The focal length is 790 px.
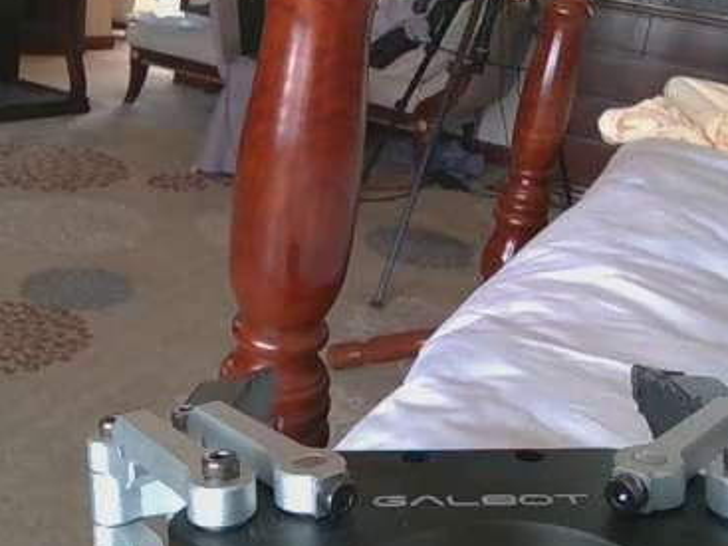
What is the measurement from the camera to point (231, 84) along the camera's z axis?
2.735 meters

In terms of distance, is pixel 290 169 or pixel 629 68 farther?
pixel 629 68

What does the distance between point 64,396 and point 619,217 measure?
1.087 metres

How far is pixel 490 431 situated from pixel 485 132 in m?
3.576

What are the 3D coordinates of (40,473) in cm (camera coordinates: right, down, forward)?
(-49.3, 30.4, 125.6)

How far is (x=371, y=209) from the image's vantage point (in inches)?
110.24

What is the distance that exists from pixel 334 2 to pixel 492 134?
340.1 centimetres

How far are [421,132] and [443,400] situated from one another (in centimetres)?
288.9

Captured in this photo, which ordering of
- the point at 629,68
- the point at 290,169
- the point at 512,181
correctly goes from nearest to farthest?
the point at 290,169 < the point at 512,181 < the point at 629,68

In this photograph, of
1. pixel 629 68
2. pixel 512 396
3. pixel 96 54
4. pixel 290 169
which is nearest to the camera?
pixel 512 396

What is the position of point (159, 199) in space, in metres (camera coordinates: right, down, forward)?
(-0.649, -0.238, 2.527)

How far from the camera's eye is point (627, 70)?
308.4 cm

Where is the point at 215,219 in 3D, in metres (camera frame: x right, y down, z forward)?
(-0.454, -0.168, 2.428)

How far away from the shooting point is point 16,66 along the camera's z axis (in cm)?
347.8

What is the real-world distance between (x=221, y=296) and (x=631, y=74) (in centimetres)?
203.8

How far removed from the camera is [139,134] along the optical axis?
325.6 centimetres

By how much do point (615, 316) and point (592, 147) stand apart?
291.0cm

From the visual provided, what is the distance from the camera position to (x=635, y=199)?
82.5 centimetres

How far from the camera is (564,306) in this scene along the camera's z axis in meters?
0.525

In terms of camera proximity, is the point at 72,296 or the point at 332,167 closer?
the point at 332,167

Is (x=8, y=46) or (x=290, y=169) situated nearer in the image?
(x=290, y=169)

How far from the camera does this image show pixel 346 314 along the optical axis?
1961mm

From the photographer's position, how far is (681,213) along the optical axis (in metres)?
0.781
